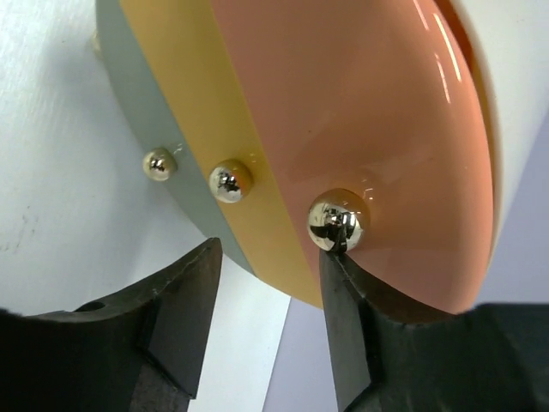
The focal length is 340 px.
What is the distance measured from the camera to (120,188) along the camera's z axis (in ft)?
0.874

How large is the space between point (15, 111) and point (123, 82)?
70 mm

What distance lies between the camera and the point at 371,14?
95mm

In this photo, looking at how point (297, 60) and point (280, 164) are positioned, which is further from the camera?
point (280, 164)

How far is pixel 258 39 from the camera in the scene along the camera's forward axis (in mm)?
121

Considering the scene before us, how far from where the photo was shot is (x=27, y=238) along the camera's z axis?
0.228 meters

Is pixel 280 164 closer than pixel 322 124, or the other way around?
pixel 322 124

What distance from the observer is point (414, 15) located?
3.53 inches

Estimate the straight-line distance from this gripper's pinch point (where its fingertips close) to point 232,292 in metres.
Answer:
0.241

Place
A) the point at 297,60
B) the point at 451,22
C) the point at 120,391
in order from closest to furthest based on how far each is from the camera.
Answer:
1. the point at 120,391
2. the point at 451,22
3. the point at 297,60

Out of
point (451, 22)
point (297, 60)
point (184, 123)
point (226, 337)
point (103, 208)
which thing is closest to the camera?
point (451, 22)

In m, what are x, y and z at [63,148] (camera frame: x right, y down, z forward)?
(-0.153, -0.038, 0.234)

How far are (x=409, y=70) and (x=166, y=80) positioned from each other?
125 millimetres

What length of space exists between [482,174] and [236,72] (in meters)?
0.099

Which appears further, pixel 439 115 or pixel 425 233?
pixel 425 233

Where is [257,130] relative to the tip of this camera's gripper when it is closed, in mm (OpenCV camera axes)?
(-5, -52, 1)

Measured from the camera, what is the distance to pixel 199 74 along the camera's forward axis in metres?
0.153

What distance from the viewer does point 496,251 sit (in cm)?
31.6

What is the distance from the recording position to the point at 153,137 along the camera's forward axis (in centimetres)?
23.0

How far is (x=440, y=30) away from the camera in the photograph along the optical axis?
9.0cm

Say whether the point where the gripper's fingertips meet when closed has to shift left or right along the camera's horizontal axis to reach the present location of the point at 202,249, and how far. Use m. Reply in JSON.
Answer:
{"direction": "left", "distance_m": 0.025}

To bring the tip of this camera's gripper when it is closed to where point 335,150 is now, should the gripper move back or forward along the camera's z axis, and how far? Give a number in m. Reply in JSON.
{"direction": "back", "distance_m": 0.020}

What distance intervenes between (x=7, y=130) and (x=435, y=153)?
9.73 inches

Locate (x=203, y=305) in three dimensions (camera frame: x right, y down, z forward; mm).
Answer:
(-27, 35, 116)

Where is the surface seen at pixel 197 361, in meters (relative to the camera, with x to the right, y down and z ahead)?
(-0.028, 0.052, 0.110)

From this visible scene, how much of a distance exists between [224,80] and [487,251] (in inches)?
4.94

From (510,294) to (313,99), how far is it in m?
0.291
